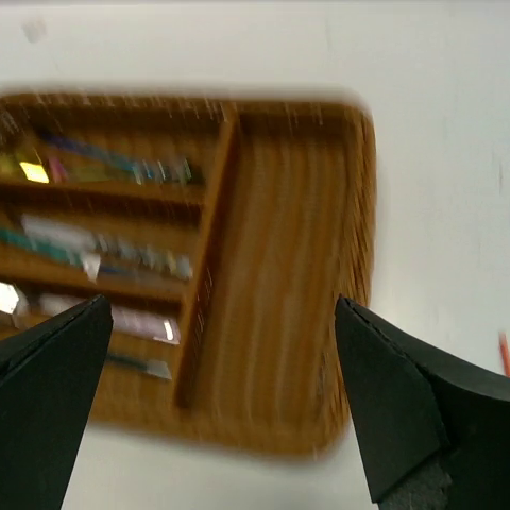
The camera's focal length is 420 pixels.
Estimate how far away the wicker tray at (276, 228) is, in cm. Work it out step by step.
Physical span ≈ 28.9 cm
Opposite edges: (114, 423), (166, 97)
Span in the image = √((166 - 114)² + (423 - 97)²) = 330 px
Depth = focal length × physical span / span in the image = 420 × 28.9 / 330 = 36.8 cm
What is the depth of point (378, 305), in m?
0.356
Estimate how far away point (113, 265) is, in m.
0.396
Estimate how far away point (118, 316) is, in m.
0.374
